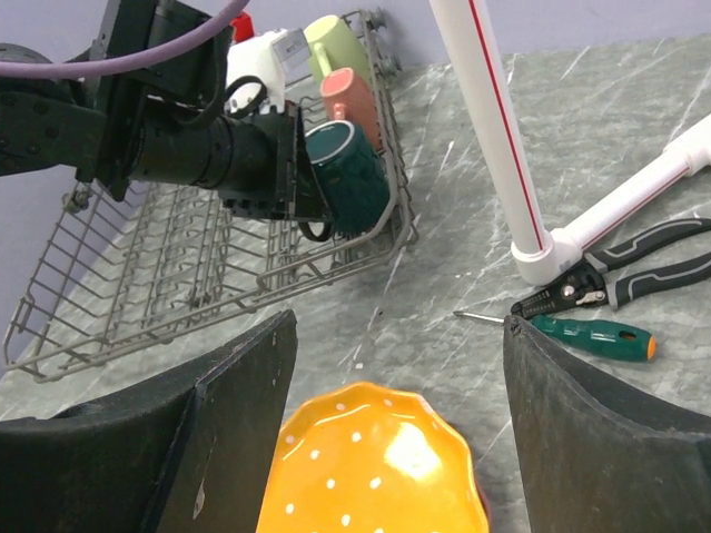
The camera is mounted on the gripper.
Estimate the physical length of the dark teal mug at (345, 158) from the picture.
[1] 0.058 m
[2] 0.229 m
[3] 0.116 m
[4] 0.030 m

[3]

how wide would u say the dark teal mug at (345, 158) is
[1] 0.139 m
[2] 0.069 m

[2]

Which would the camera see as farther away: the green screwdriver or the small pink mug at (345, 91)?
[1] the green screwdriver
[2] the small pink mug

[2]

